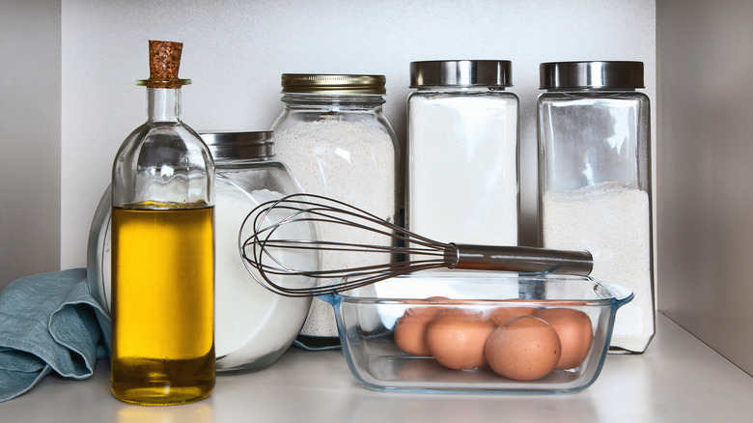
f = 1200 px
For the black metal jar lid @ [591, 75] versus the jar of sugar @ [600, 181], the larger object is the jar of sugar.
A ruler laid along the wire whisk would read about 284 mm.
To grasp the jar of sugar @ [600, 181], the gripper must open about 95 mm.
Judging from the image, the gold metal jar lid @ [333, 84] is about 87 mm long.
